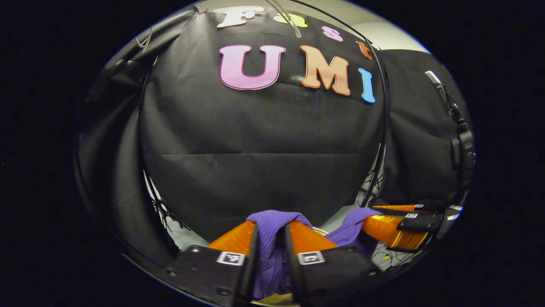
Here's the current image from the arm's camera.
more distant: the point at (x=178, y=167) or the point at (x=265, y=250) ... point at (x=178, y=167)
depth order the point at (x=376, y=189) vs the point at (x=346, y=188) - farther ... point at (x=376, y=189)
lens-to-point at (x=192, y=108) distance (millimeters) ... 423
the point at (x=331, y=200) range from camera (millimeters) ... 809
